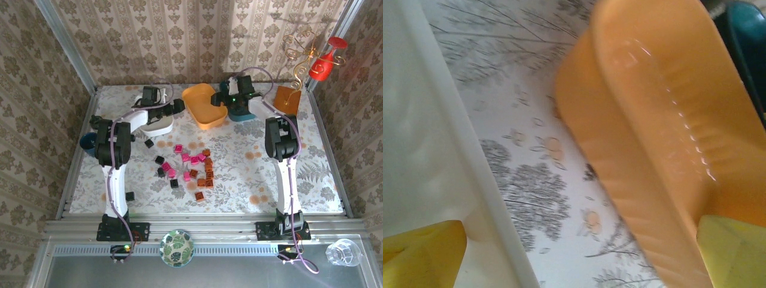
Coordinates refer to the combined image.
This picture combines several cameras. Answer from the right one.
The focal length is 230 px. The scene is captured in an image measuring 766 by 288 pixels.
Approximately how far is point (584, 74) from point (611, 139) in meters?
0.038

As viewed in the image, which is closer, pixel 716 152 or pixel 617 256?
pixel 617 256

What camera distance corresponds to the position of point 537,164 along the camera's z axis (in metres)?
0.148

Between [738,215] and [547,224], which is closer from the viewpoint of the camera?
[547,224]

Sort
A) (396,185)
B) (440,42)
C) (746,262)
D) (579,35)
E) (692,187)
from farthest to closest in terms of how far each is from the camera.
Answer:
1. (692,187)
2. (579,35)
3. (440,42)
4. (396,185)
5. (746,262)

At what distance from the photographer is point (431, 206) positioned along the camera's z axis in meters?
0.110

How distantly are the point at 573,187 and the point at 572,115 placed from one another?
49 millimetres

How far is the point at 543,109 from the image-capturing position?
0.530 feet

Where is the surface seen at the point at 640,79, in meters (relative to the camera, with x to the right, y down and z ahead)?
(0.061, -0.063, 0.225)

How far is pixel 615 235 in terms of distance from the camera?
175 millimetres

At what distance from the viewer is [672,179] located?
222 mm

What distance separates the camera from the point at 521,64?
159mm

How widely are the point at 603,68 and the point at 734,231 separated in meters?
0.085

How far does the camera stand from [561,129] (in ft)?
0.548

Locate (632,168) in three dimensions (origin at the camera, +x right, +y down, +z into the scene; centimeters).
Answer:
(3.1, 1.3, 13.0)

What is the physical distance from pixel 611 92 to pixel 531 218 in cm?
8.6

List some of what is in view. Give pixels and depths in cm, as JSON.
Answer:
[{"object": "orange tray", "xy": [664, 120], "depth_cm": 23.5}, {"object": "white tray", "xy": [419, 150], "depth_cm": 11.2}]

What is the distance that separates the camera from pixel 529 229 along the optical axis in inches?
5.39
